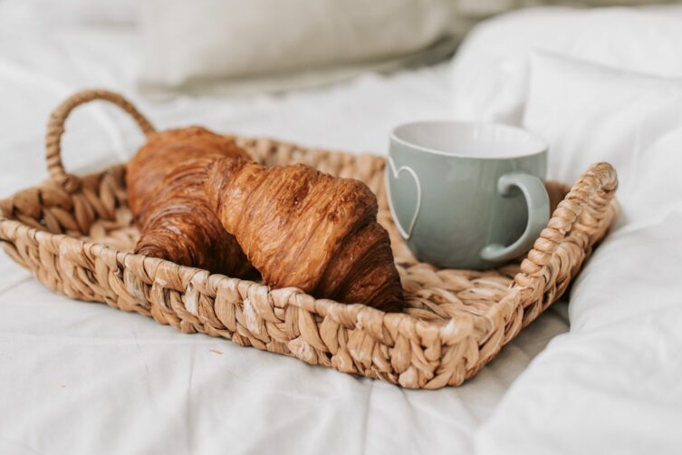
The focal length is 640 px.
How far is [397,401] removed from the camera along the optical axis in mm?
385

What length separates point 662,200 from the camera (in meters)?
0.54

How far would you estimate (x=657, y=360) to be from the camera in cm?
35

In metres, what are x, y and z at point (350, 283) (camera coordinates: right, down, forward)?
(0.01, 0.04, 0.44)

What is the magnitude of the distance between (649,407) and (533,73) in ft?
1.56

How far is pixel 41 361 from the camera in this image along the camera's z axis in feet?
1.36

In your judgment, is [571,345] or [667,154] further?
[667,154]

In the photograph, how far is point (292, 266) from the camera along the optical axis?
1.38 ft

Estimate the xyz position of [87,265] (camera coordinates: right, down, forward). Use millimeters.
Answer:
(-186, 28, 468)

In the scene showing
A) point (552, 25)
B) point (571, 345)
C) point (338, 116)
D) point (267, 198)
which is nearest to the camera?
point (571, 345)

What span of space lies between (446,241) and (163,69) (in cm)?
70

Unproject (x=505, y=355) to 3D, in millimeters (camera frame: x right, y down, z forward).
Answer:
(114, 89, 443)

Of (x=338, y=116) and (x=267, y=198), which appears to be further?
(x=338, y=116)

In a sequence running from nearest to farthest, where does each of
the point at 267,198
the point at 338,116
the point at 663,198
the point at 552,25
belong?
1. the point at 267,198
2. the point at 663,198
3. the point at 552,25
4. the point at 338,116

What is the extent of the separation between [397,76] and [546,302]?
781 mm

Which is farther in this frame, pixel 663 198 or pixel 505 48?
pixel 505 48

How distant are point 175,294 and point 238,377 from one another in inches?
3.0

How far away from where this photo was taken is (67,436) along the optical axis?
0.35m

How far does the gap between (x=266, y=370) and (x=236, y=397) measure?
0.03 metres

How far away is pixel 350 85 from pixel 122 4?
697mm

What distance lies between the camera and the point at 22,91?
106 centimetres

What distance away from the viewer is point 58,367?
1.34ft

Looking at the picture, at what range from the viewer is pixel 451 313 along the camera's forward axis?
47 cm
